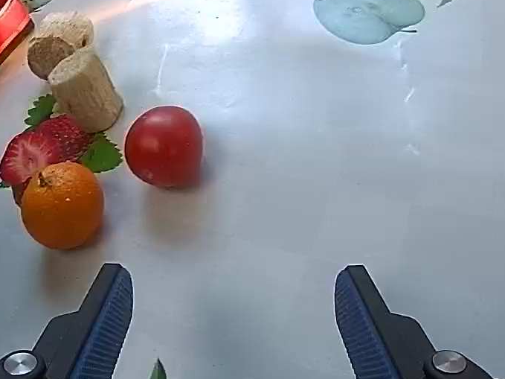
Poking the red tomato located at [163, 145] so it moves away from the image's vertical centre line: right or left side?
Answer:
Right.
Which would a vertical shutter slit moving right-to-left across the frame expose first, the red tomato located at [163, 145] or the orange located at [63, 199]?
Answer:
The red tomato.
